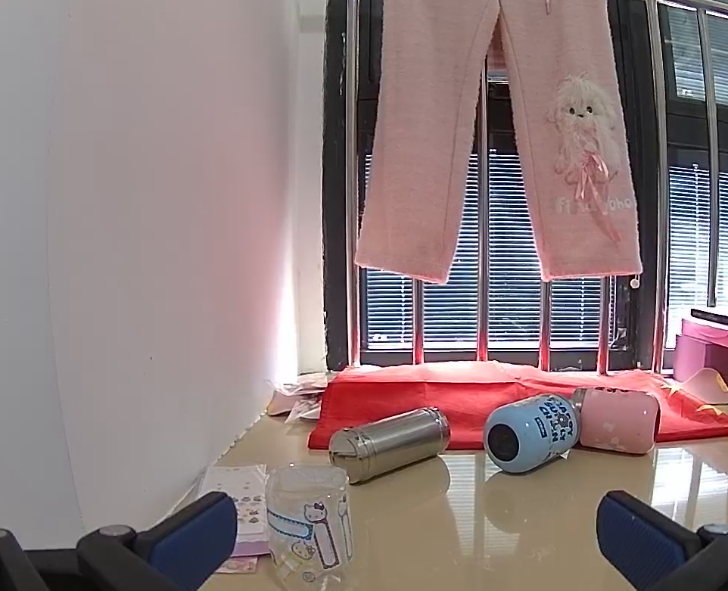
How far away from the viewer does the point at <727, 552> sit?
around 7.4 centimetres
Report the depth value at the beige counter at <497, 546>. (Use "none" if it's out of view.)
around 46.7 centimetres
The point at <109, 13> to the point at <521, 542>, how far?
around 61.1 centimetres
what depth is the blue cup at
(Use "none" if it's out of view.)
around 61.3 centimetres
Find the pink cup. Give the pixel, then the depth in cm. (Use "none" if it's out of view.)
<619, 419>, 66.0 centimetres
